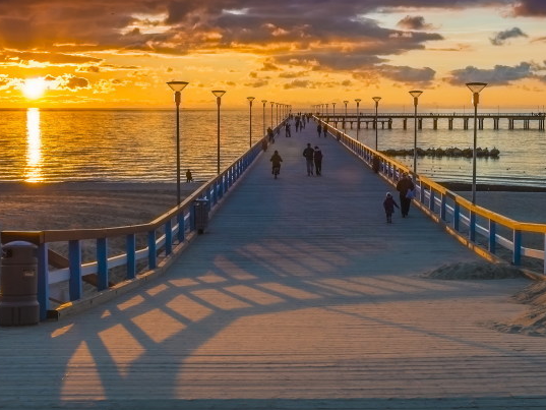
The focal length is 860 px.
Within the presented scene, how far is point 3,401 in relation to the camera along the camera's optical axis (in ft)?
17.8

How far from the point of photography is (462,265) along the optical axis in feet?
42.8

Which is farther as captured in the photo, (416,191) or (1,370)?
(416,191)

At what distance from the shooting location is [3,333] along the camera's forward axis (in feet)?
25.8

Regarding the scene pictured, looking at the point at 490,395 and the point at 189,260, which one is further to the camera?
the point at 189,260

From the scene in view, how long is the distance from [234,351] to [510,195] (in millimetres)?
46194

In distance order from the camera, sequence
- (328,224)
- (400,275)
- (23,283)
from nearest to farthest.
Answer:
(23,283) → (400,275) → (328,224)

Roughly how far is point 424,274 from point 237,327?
18.1 ft

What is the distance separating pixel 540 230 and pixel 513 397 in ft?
25.4

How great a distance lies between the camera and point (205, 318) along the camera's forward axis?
365 inches

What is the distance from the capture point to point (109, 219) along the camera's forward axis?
36.3m

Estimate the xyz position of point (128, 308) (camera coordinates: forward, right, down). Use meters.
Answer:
(10.07, -1.66, 1.20)

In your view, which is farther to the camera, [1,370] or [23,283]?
[23,283]

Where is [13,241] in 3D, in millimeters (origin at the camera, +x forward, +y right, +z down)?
(8528, -2516, 357)

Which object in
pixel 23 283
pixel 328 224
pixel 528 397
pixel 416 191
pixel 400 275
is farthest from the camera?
pixel 416 191

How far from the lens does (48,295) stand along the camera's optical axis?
917cm

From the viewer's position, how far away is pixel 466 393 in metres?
5.44

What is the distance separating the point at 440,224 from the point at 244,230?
4.61 m

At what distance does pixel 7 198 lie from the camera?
45.0 meters

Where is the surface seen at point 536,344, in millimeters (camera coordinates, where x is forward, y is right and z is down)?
(6867, 2120, 1122)

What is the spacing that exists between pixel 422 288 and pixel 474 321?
327 centimetres

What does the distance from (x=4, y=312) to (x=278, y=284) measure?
5030mm

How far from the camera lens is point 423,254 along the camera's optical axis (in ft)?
52.2
